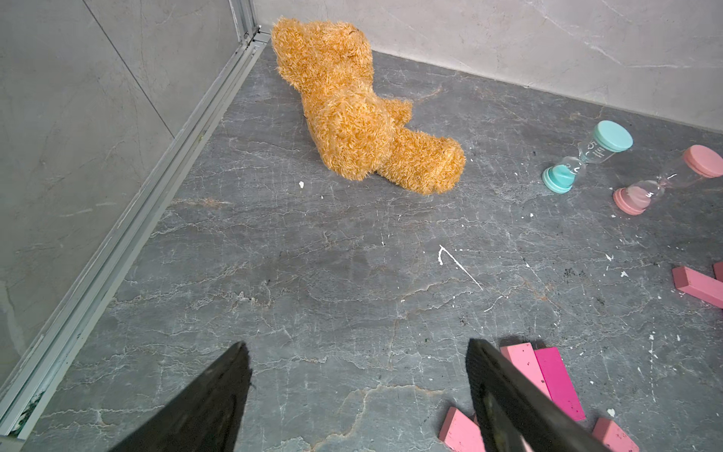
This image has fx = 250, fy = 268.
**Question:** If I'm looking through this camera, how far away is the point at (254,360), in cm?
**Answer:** 24.6 cm

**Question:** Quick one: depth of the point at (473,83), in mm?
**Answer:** 478 mm

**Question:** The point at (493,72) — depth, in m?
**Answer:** 0.514 m

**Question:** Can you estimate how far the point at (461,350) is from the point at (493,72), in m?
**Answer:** 0.505 m

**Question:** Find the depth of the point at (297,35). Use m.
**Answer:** 0.264 m

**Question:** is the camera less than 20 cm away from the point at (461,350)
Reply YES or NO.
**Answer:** NO

